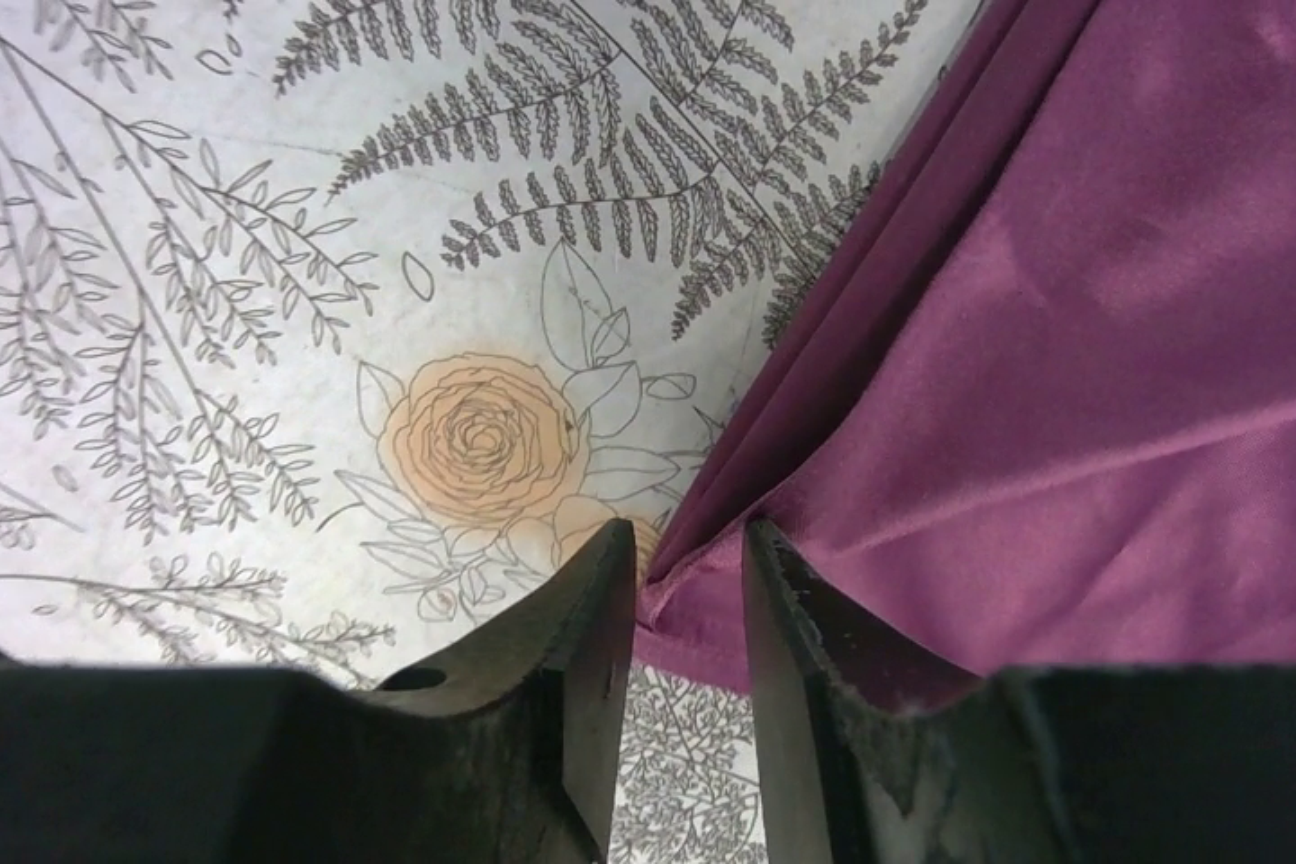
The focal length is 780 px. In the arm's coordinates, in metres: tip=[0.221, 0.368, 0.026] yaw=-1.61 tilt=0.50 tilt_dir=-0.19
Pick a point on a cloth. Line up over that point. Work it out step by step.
Cloth: at (1120, 477)
Where the gripper would land: (681, 500)
Gap right in the picture ≈ 0.101 m
Gap up in the picture ≈ -0.002 m
Picture right, in the arm's axes = (cos(yaw), sin(yaw)) = (cos(-1.61), sin(-1.61)) = (-0.039, -0.999)
Picture up, in the arm's axes = (-sin(yaw), cos(yaw)) = (0.999, -0.039)
Move = gap right * picture right + gap up * picture up = 0.101 * (-0.039, -0.999) + (-0.002) * (0.999, -0.039) = (-0.006, -0.101) m
New position = tip + move = (0.221, 0.368) + (-0.006, -0.101) = (0.215, 0.267) m
Distance to move = sqrt((-0.006)^2 + (-0.101)^2) = 0.101 m
Lined up to begin with (within 0.02 m)? 0.101 >= 0.02, so no
